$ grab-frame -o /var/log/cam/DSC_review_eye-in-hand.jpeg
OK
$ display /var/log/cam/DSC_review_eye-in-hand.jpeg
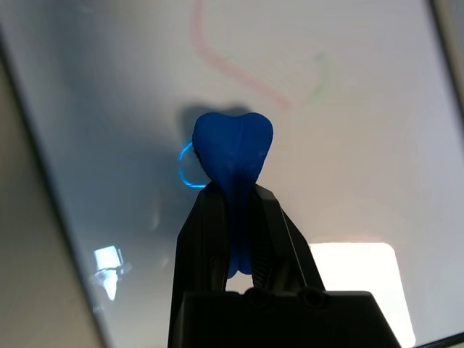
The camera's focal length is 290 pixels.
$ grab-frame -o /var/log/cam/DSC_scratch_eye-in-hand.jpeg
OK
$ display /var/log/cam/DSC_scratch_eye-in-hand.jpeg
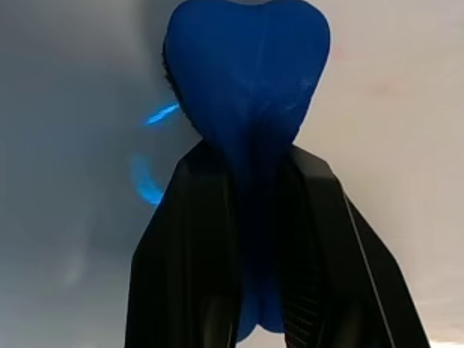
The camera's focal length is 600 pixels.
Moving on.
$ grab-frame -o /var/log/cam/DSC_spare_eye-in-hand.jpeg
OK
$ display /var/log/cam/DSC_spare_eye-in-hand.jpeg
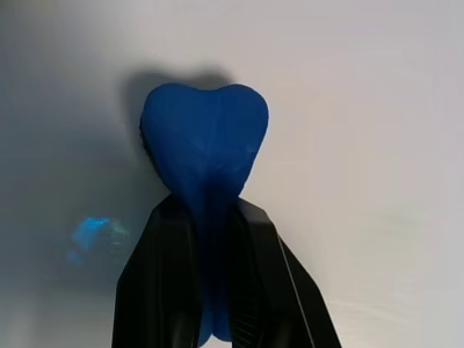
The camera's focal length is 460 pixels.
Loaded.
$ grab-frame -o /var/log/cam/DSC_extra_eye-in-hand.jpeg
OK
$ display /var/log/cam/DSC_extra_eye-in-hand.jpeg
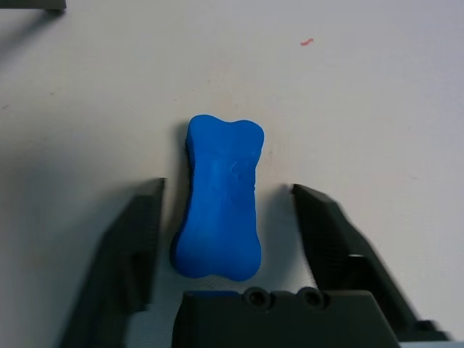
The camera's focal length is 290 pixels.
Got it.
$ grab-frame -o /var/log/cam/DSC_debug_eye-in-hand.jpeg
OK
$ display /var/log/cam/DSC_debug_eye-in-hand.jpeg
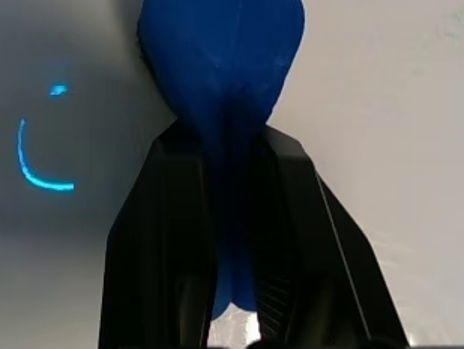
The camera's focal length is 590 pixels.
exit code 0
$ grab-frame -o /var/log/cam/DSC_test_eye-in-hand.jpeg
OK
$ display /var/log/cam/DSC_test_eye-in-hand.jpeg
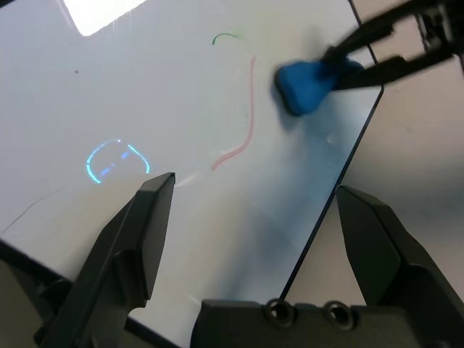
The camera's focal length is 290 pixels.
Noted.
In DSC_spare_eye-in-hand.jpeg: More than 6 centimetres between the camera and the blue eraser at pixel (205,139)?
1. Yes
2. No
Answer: 1. Yes
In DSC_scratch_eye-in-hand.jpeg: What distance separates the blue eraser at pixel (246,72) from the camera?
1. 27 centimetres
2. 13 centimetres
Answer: 2. 13 centimetres
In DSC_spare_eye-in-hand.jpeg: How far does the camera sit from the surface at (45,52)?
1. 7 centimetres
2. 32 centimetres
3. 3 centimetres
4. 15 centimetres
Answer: 4. 15 centimetres
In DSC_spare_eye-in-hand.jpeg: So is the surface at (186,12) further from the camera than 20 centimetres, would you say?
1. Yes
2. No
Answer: 2. No
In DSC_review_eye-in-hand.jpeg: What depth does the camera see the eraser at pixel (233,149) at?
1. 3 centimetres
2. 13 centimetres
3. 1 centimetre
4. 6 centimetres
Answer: 2. 13 centimetres
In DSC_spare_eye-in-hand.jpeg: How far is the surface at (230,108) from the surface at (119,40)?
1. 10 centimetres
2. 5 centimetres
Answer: 2. 5 centimetres
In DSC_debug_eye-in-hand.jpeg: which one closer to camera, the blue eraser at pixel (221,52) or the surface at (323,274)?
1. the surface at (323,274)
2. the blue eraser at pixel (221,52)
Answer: 1. the surface at (323,274)
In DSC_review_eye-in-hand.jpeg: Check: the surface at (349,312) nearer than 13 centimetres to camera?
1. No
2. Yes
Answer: 2. Yes
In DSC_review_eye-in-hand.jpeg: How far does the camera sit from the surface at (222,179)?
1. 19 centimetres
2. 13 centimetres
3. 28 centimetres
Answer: 2. 13 centimetres
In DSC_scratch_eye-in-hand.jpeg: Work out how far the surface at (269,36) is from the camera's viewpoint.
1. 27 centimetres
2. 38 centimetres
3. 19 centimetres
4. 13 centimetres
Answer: 4. 13 centimetres
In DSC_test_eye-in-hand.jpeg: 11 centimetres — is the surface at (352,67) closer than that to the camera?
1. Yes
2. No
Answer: 2. No
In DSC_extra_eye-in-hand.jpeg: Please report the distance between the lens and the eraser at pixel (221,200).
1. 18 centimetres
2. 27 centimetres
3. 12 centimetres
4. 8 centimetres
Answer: 3. 12 centimetres
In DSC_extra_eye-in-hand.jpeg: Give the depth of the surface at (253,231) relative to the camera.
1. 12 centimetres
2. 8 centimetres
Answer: 1. 12 centimetres
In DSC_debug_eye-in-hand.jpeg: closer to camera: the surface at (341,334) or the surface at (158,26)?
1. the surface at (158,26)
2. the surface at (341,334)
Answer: 2. the surface at (341,334)
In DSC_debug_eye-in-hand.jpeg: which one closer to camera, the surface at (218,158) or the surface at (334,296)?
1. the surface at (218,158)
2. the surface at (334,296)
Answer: 2. the surface at (334,296)
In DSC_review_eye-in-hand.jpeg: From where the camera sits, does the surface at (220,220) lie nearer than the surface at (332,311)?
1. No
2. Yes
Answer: 1. No
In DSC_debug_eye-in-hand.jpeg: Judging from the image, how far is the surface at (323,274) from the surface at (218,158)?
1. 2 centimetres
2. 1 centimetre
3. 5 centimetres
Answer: 3. 5 centimetres
